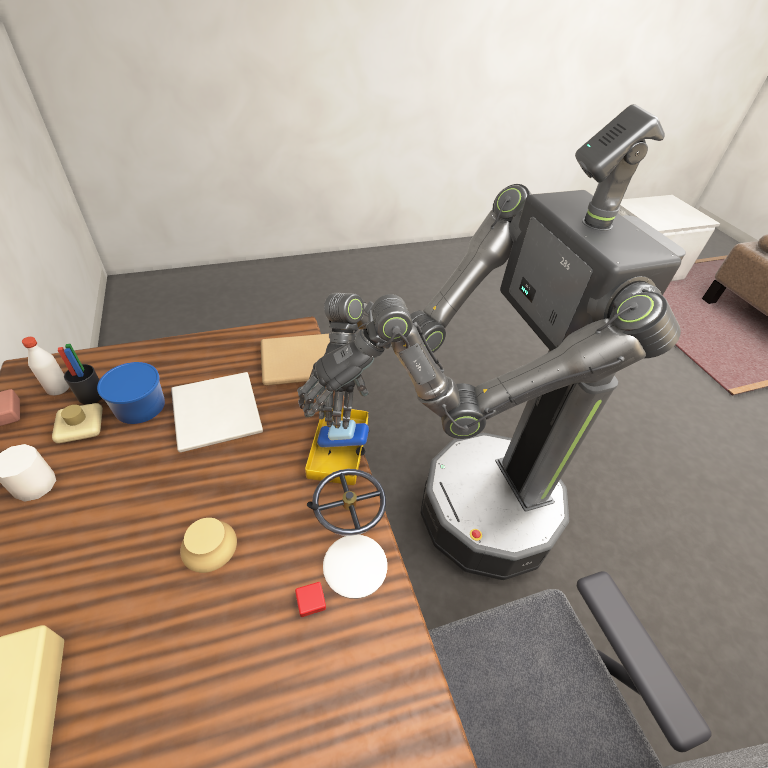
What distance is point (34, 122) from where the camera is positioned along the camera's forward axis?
2387 mm

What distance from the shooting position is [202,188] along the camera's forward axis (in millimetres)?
3015

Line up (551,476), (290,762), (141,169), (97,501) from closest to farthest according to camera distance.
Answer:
1. (290,762)
2. (97,501)
3. (551,476)
4. (141,169)

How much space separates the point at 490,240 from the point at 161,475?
43.59 inches

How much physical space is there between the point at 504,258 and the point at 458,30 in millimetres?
2379

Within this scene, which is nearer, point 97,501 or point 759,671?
point 97,501

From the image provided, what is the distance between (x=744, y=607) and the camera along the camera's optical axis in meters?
1.898

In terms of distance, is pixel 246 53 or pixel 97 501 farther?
pixel 246 53

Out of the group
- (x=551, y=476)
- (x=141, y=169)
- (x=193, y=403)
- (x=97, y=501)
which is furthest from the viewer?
(x=141, y=169)

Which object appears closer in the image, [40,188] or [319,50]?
[40,188]

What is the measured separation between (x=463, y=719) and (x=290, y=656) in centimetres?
43.1

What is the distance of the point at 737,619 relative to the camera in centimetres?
186.3

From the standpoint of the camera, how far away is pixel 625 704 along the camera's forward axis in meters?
1.109

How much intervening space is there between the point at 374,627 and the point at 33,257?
2.147m

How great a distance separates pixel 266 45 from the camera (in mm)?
2600

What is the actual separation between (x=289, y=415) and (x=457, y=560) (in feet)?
3.080

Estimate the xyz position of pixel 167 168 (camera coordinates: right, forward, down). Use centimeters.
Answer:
(-133.4, 287.1, -132.8)

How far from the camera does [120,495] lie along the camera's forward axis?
122.4 cm

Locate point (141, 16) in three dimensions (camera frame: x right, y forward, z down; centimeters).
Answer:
(-122.6, 235.7, -185.9)

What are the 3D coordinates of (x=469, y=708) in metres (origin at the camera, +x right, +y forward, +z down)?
(0.198, 1.080, 0.752)

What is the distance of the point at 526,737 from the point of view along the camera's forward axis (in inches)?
41.30

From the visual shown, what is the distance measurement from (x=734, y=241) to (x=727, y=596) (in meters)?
3.594

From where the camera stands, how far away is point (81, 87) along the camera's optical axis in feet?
8.124
